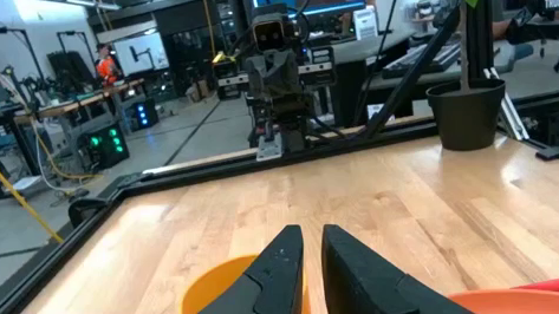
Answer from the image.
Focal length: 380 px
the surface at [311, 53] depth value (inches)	23.2
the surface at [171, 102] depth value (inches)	217.9
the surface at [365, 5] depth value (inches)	61.0
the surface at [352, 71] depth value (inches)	41.9
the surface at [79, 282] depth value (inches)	19.5
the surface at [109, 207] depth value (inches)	28.3
